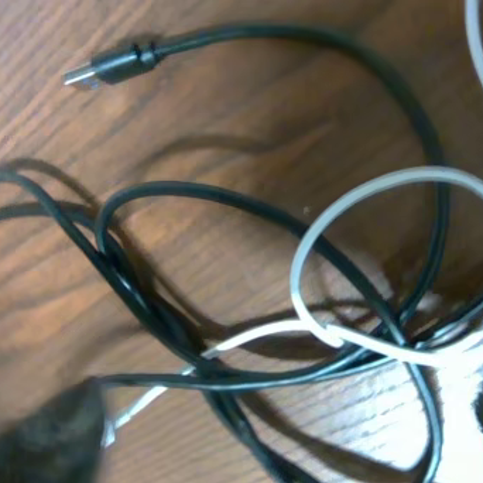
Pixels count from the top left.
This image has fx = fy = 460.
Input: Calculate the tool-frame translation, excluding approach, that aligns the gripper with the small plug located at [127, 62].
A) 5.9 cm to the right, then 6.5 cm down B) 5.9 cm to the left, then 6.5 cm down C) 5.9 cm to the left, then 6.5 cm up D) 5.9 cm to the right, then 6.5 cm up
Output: C) 5.9 cm to the left, then 6.5 cm up
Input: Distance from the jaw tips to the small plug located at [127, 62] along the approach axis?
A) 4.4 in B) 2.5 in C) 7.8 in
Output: A) 4.4 in
